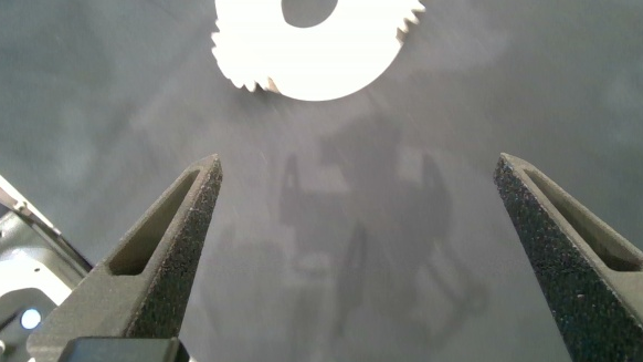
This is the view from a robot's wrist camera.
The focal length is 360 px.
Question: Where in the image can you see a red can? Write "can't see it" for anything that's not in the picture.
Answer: can't see it

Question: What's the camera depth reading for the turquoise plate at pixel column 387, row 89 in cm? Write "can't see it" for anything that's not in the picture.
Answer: can't see it

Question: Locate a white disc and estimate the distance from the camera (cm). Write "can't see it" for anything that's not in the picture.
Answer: column 311, row 49, 27.0 centimeters

